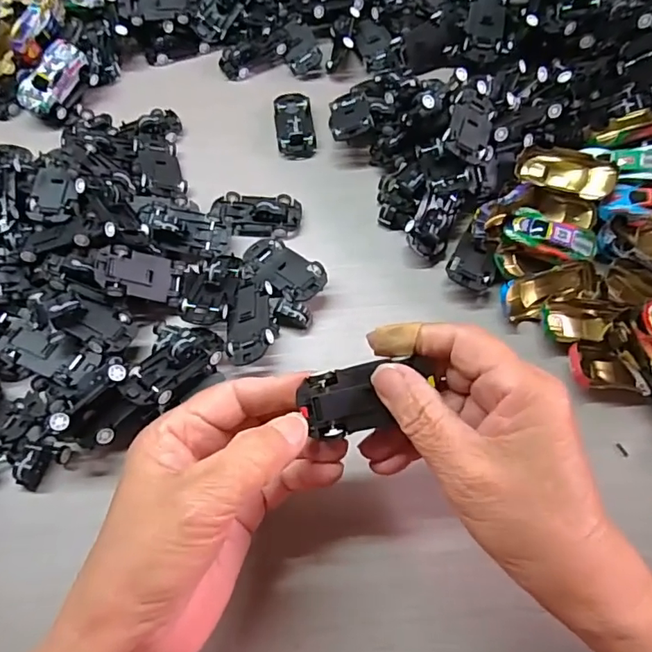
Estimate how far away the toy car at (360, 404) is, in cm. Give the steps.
Edges: (298, 411), (444, 378)
Actual size ~ 7.1 cm
Size in pixels = sqrt((444 - 298)**2 + (411 - 378)**2) = 150 px
Focal length ~ 520 px
Distance from the camera = focal length * actual size / size in pixels = 520 * 7.1 / 150 = 24.6 cm
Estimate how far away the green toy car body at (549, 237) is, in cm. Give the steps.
Edges: (506, 220), (596, 253)
Actual size ~ 6.5 cm
Size in pixels = sqrt((596 - 506)**2 + (253 - 220)**2) = 96 px
Distance from the camera = focal length * actual size / size in pixels = 520 * 6.5 / 96 = 35.2 cm
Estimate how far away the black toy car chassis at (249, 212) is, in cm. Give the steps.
Edges: (209, 212), (302, 217)
Actual size ~ 6.7 cm
Size in pixels = sqrt((302 - 209)**2 + (217 - 212)**2) = 93 px
Distance from the camera = focal length * actual size / size in pixels = 520 * 6.7 / 93 = 37.5 cm
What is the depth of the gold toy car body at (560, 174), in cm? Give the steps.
Edges: (518, 158), (615, 185)
Actual size ~ 7.0 cm
Size in pixels = sqrt((615 - 518)**2 + (185 - 158)**2) = 101 px
Distance from the camera = focal length * actual size / size in pixels = 520 * 7.0 / 101 = 36.0 cm
